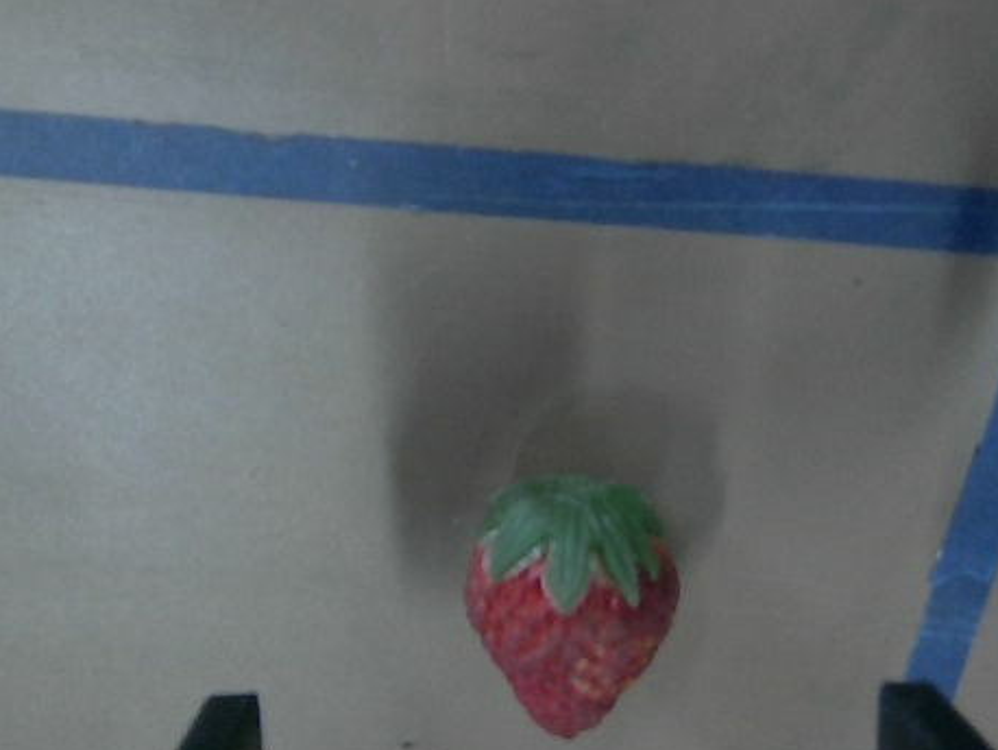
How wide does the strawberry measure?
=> 3.1 centimetres, roughly.
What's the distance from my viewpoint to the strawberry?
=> I'd estimate 14.3 centimetres.
